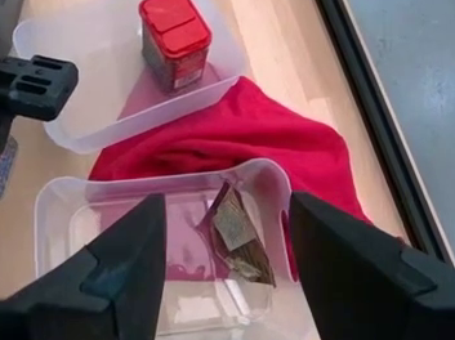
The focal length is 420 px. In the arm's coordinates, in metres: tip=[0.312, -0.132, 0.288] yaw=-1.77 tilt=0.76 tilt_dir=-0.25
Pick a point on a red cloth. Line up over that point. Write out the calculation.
Red cloth: pixel (227, 137)
Going straight down, the gripper lands at: (181, 289)
Error right in the picture ≈ 0.037 m
Error up in the picture ≈ 0.125 m
Picture right, in the arm's axes = (cos(yaw), sin(yaw)) = (cos(-1.77), sin(-1.77)) = (-0.198, -0.980)
Picture up, in the arm's axes = (-sin(yaw), cos(yaw)) = (0.980, -0.198)
Move = error right × picture right + error up × picture up = 0.037 × (-0.198, -0.980) + 0.125 × (0.980, -0.198) = (0.115, -0.061) m
Goal = tip + move = (0.312, -0.132) + (0.115, -0.061) = (0.427, -0.193) m
Length of the move = √(0.115² + (-0.061)²) = 0.130 m
Lined up to begin with (within 0.02 m)? 0.130 ≥ 0.02, so no
